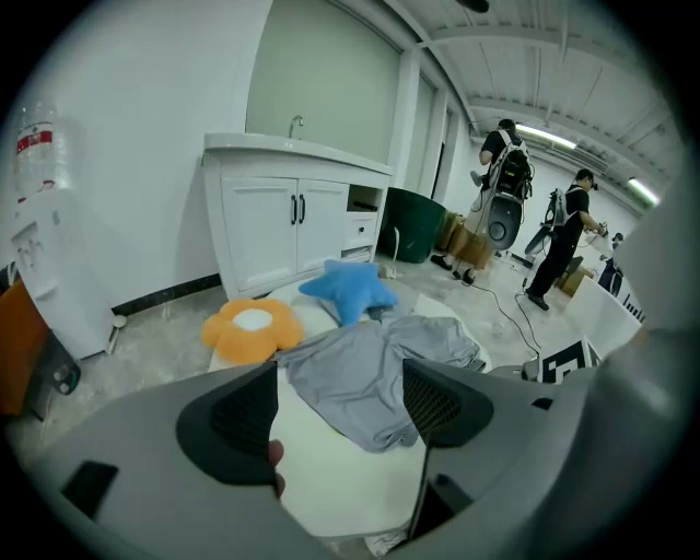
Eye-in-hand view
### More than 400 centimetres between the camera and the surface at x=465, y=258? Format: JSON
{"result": false}

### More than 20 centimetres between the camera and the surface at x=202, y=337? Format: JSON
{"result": true}

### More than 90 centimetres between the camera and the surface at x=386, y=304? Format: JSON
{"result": false}

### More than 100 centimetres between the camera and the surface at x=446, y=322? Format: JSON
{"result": false}

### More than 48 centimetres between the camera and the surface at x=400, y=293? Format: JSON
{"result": true}

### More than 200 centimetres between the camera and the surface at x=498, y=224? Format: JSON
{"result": false}

